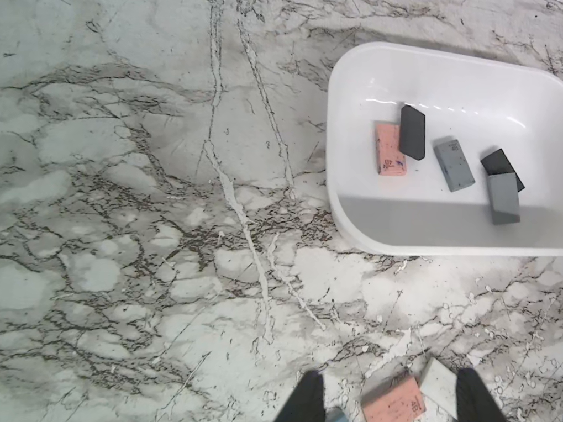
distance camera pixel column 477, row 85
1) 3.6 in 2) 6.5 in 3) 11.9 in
3) 11.9 in
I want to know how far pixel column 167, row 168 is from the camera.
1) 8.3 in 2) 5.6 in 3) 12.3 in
3) 12.3 in
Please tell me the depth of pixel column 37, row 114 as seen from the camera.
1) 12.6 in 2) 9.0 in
1) 12.6 in
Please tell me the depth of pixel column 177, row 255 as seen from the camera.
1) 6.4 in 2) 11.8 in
2) 11.8 in
